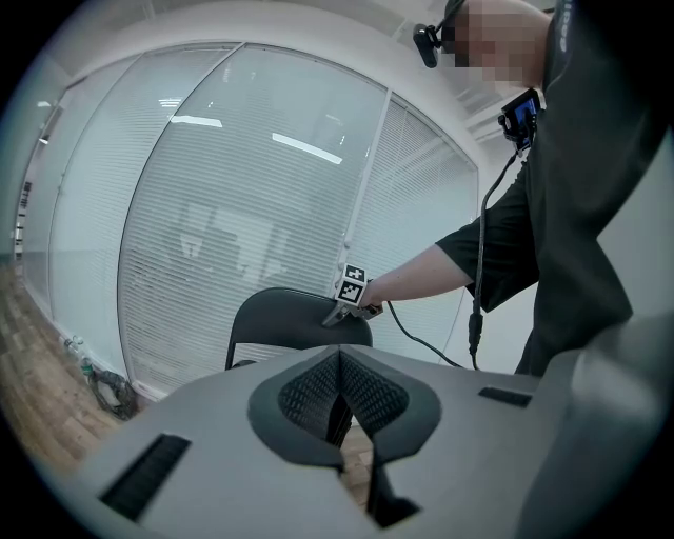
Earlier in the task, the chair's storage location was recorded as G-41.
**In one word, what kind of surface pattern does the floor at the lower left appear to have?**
Woodgrain

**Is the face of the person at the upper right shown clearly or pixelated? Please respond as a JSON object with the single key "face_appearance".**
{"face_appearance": "pixelated"}

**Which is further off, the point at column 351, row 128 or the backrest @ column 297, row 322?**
The point at column 351, row 128

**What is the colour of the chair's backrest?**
Black

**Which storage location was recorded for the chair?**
Location G-41

